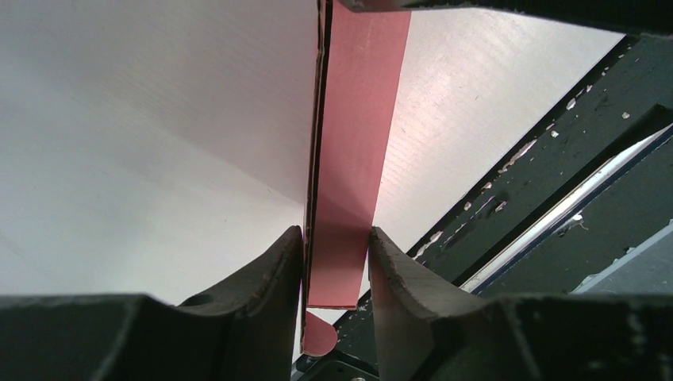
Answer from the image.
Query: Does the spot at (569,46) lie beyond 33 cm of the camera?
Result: No.
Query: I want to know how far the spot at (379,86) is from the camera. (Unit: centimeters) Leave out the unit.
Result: 11.0
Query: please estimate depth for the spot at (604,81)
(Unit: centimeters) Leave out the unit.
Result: 18.2
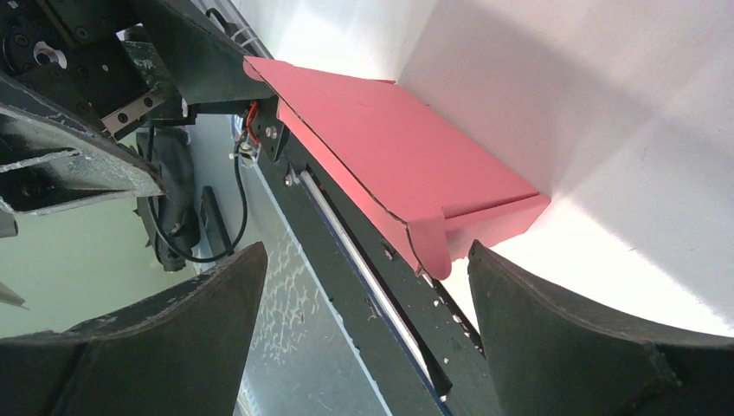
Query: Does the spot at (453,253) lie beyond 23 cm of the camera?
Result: No.
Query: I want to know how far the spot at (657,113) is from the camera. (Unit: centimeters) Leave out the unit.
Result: 14.4
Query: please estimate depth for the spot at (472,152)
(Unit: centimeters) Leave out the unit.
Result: 19.3
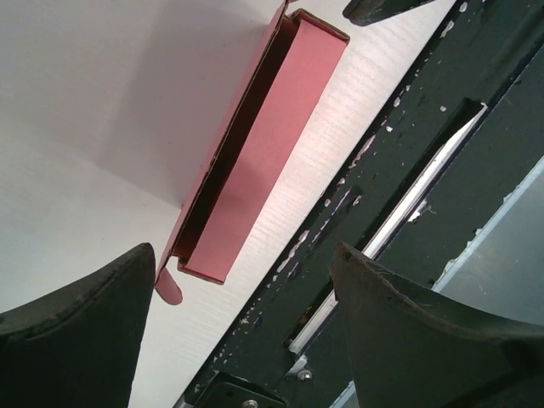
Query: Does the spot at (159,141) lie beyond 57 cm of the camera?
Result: No.
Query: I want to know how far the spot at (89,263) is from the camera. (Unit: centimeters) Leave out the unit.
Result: 24.9
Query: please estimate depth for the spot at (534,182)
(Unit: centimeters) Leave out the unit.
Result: 28.2
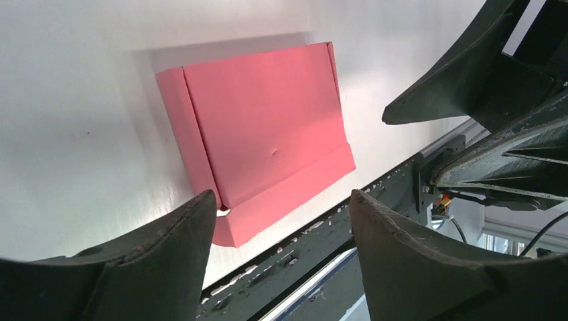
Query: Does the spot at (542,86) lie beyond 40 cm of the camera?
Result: No.
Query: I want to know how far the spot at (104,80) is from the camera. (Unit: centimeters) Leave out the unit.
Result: 14.1
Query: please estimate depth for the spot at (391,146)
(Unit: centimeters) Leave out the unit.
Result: 35.0
